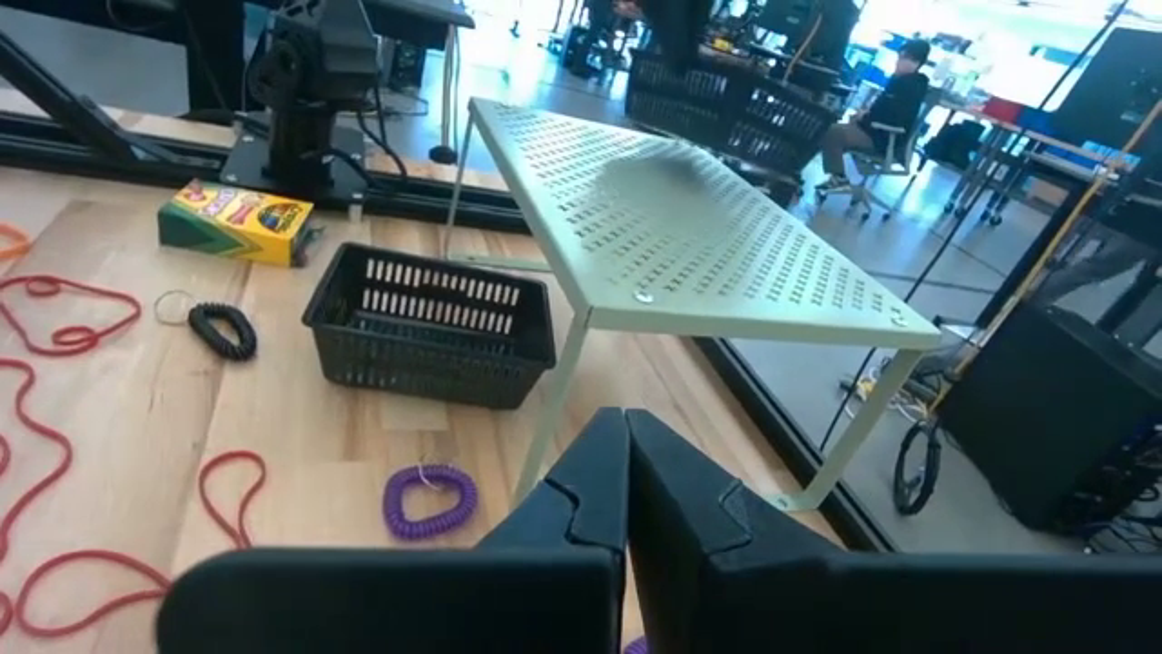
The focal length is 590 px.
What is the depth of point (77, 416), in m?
0.308
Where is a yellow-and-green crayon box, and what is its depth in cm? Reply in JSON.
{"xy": [227, 220], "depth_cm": 46.0}
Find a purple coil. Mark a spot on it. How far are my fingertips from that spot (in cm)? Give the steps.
Where the fingertips would meet: pixel (632, 432), depth ≈ 10.9 cm
Purple coil: pixel (413, 529), depth ≈ 30.5 cm
Forward = object depth - fingertip depth = 30.5 - 10.9 = 19.6 cm
Right of the fingertips ≈ -9.5 cm
Down from the fingertips ≈ 8.4 cm
Total distance = sqrt(forward^2 + right^2 + down^2) = sqrt(19.6^2 + (-9.5)^2 + 8.4^2) = 23.3 cm
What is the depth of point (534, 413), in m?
0.417
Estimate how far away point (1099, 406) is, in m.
1.763
